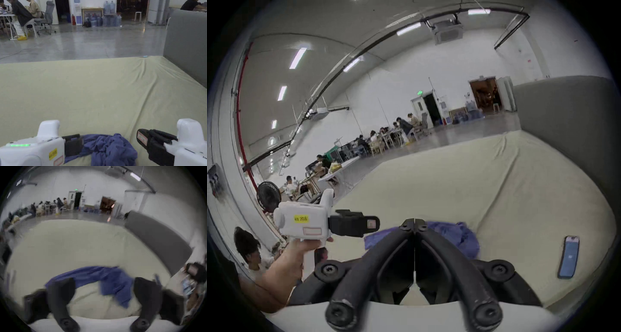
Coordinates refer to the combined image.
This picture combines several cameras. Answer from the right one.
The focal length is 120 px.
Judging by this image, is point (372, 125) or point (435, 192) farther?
point (372, 125)

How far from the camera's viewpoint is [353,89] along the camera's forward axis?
7.09 meters

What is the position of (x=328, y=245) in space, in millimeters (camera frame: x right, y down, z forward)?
(-541, 502, 540)

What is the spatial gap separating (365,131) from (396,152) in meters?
5.18

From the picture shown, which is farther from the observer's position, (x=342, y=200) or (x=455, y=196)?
(x=342, y=200)

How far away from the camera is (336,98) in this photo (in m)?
7.72

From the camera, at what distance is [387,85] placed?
6.53m

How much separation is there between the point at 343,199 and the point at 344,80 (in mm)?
8469

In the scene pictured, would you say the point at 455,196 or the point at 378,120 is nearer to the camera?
the point at 455,196

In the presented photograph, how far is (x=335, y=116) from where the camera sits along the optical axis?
27.992ft

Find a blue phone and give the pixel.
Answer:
[568, 257]

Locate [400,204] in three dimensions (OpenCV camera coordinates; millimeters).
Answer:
(-83, 234, 733)

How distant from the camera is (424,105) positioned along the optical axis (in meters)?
6.61

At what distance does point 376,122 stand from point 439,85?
4.76m

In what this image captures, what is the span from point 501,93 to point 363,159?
8235mm

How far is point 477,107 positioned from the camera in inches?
216.02

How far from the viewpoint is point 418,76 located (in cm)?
586.0

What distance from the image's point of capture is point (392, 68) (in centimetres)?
590.2
